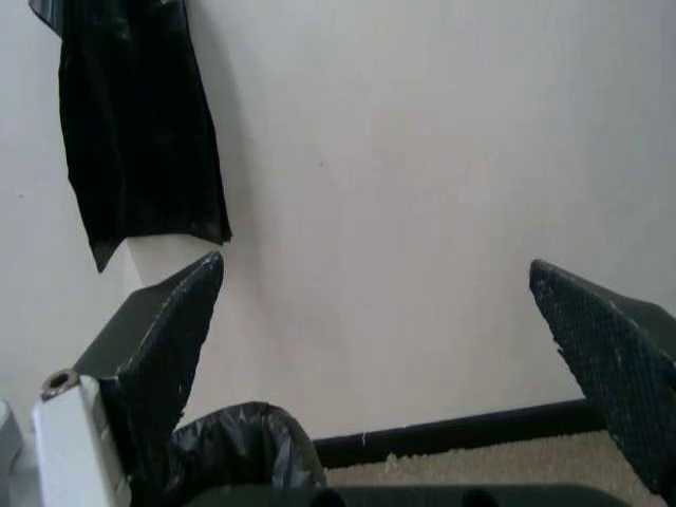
depth gap the point at (396, 344) vs the point at (172, 38) - 7 inches
the bag at (248, 445) range from camera - 16 inches
larger camera distance the point at (70, 202) or the point at (195, 341) - the point at (70, 202)
the point at (612, 183) camera depth - 19 inches
lens-to-point at (338, 130) distance - 19 inches
